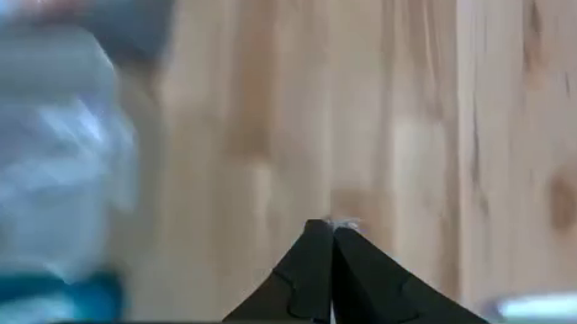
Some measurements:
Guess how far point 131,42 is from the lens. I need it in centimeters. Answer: I'd estimate 33.1 cm.
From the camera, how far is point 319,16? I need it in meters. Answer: It's 0.308 m away.
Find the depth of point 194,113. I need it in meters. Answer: Close to 0.311 m.
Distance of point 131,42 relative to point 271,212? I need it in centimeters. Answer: Close to 18.3 cm.
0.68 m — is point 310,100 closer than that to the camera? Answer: yes
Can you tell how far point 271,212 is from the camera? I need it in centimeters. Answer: 28.7 cm from the camera.
